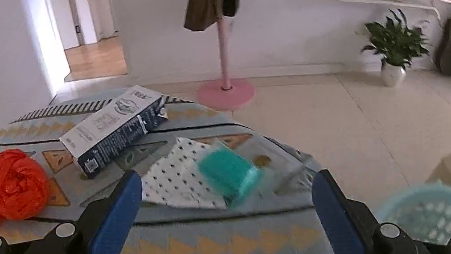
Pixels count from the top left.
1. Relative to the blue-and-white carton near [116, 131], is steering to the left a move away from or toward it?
toward
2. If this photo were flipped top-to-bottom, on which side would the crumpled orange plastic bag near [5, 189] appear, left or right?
left
